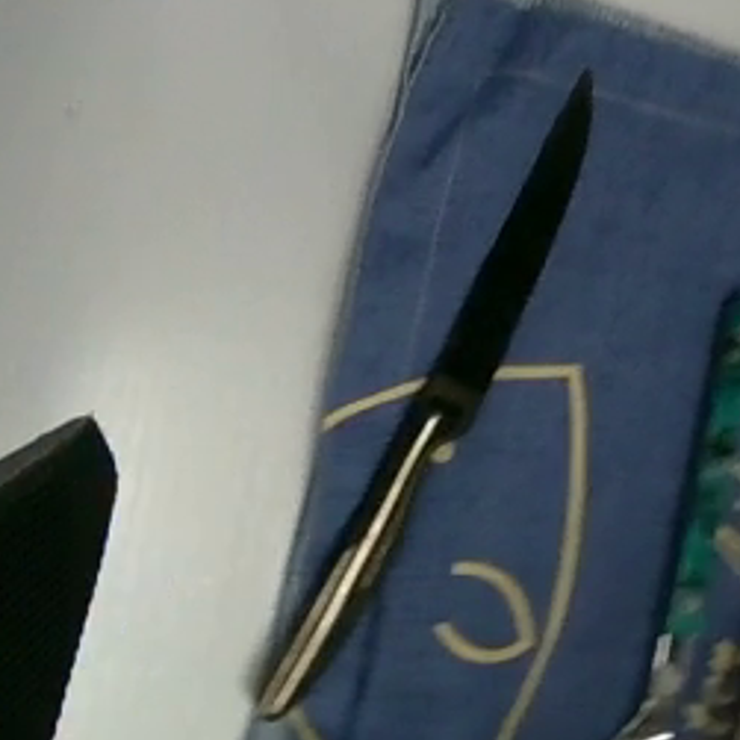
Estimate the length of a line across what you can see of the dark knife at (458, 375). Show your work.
Physical size ~ 20.2 cm
Edges: (282, 716), (592, 119)
Apparent size = sqrt((592 - 282)**2 + (716 - 119)**2) = 673 px
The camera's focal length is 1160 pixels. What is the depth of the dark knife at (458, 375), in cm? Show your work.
Depth = focal length * physical size / apparent size = 1160 * 20.2 / 673 = 34.8 cm
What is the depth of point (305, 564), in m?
0.34
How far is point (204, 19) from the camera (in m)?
0.32
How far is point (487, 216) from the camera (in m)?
0.35
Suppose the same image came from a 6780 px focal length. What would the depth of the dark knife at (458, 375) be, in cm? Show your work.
Depth = focal length * physical size / apparent size = 6780 * 20.2 / 673 = 203.5 cm
